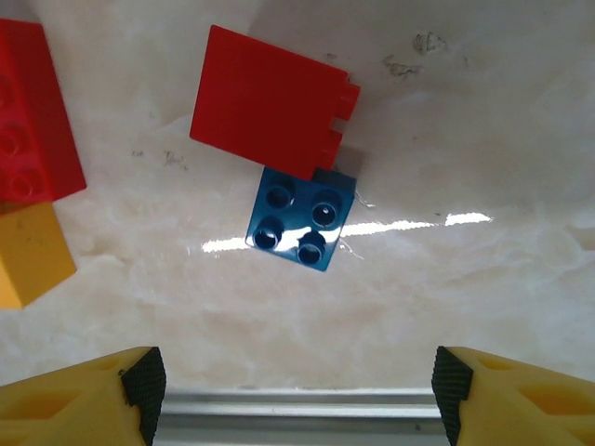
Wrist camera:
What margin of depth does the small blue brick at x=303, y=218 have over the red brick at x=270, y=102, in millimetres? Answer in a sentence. The small blue brick at x=303, y=218 sits 23 mm further back.
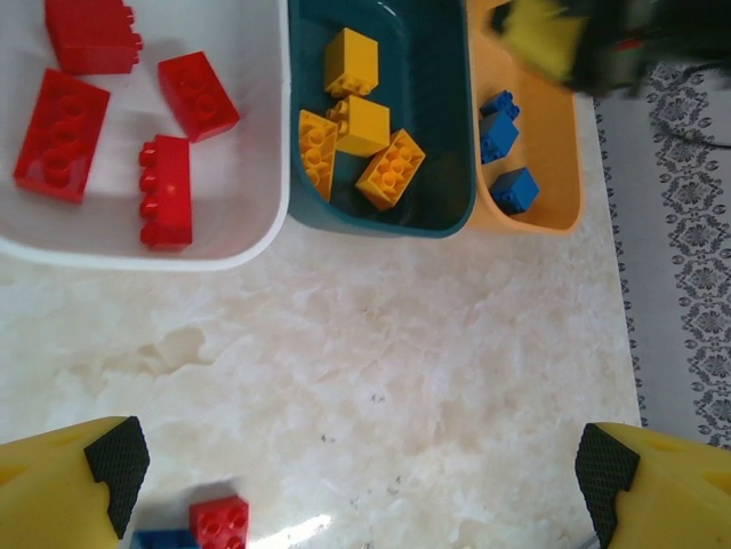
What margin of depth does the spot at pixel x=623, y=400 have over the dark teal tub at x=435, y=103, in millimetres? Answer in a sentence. The spot at pixel x=623, y=400 sits 195 mm further back.
